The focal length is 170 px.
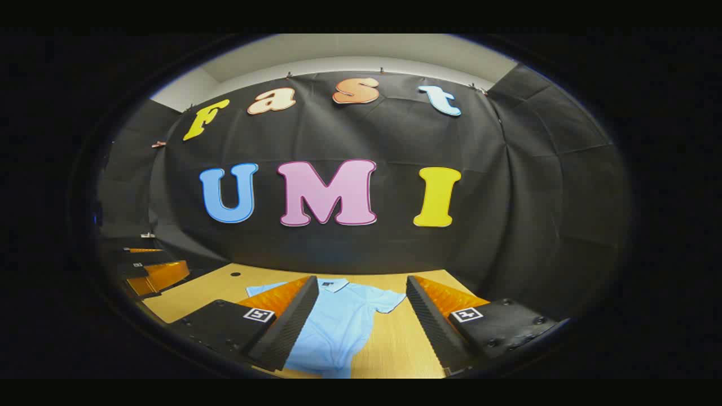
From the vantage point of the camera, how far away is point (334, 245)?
2.147 feet

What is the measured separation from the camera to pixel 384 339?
0.30 metres

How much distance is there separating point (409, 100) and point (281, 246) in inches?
33.60

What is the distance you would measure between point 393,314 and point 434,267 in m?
0.40

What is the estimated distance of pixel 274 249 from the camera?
0.65 meters

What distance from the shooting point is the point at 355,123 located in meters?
0.51

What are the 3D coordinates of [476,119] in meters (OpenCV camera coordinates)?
(0.533, -0.507, 0.493)

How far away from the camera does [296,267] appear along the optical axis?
0.68 meters

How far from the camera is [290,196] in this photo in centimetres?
57.4

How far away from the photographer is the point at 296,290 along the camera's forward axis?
11.5cm

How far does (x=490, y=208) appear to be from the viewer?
61.0 centimetres

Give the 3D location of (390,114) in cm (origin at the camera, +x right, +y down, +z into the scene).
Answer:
(10.6, -42.0, 50.4)

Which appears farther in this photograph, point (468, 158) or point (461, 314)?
point (468, 158)

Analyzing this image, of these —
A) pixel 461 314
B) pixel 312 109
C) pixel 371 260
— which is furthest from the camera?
pixel 371 260

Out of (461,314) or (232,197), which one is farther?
(232,197)

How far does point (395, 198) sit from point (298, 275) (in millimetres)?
540

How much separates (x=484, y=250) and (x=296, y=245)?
0.89 meters
